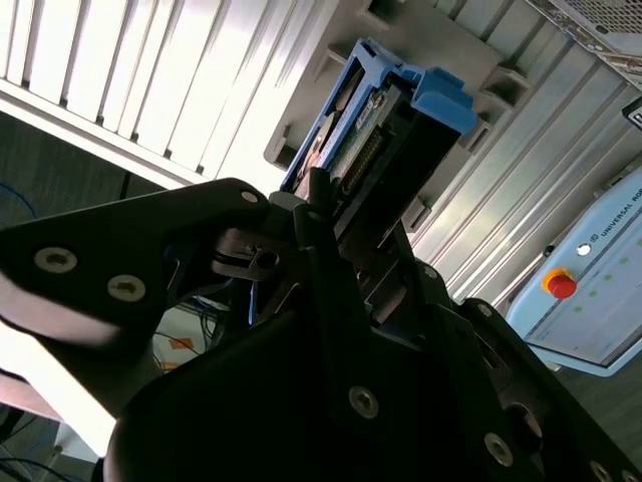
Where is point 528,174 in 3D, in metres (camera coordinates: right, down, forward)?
(0.245, -0.076, 0.465)

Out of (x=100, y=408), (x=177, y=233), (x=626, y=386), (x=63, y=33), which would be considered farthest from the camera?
(x=626, y=386)

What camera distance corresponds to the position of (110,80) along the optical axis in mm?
417

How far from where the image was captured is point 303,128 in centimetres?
43.2

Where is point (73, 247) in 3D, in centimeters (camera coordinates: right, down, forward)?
(-4.5, 0.2, 7.3)

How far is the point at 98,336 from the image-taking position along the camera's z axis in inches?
2.58

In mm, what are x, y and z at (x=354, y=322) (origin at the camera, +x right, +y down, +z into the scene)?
(7, 18, 83)

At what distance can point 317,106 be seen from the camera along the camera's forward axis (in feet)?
1.38

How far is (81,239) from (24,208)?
5.533ft

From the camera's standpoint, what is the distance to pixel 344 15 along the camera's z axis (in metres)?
0.38

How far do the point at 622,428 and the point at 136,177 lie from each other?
2669 millimetres

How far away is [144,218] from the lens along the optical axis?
0.09 meters

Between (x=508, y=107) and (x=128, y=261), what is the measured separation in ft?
1.32

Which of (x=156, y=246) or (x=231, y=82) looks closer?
(x=156, y=246)

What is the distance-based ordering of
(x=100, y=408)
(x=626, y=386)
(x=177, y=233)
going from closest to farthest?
(x=100, y=408) → (x=177, y=233) → (x=626, y=386)

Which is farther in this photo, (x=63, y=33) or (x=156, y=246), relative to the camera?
(x=63, y=33)

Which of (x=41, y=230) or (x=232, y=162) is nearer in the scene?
(x=41, y=230)

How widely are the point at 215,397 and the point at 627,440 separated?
2.90 m

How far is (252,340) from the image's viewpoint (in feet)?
0.25

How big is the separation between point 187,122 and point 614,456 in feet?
1.47

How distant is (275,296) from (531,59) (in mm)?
423

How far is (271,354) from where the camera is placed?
0.08 m

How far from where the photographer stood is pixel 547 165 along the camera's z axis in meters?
0.46
